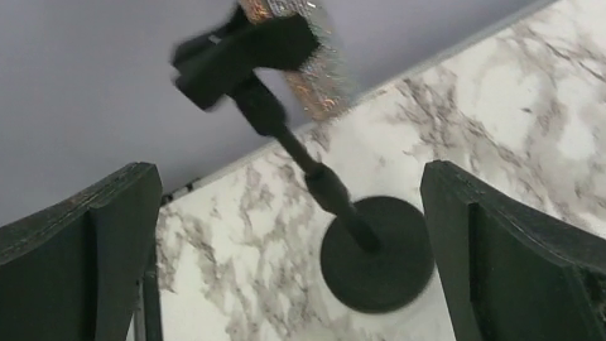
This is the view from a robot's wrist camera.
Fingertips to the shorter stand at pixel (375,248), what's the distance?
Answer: 32.7 cm.
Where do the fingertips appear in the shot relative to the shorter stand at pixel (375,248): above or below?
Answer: Above.
